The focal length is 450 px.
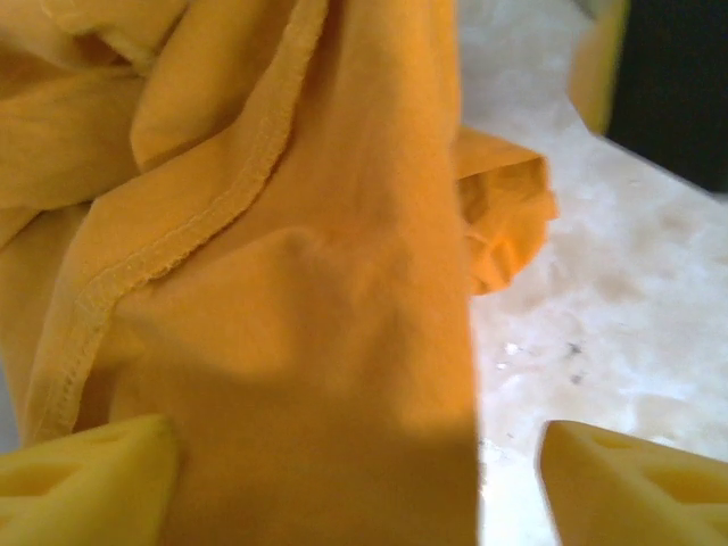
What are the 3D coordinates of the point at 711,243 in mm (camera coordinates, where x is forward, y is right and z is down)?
(299, 240, -22)

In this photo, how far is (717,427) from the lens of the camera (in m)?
0.27

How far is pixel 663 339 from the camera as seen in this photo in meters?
0.27

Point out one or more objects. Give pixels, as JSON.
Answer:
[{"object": "stitched hem", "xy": [171, 245]}]

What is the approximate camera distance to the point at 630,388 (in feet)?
0.85

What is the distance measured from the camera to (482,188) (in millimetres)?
233

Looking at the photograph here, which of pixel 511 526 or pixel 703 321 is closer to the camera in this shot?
pixel 511 526

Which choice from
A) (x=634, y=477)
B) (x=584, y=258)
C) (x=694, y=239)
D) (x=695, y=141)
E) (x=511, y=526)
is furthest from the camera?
(x=694, y=239)

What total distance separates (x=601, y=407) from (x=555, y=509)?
19.4cm

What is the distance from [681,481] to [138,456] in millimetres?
92

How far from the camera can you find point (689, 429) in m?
0.26

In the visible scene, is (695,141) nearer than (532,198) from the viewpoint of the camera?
Yes

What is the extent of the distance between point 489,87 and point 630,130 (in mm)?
177

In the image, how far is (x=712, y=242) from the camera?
0.30 m

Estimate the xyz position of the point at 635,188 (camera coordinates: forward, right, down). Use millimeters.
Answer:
(296, 186, -59)

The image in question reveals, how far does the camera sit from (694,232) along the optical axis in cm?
29.8

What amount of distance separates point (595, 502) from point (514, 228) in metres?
0.18

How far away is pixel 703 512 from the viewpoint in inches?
2.37
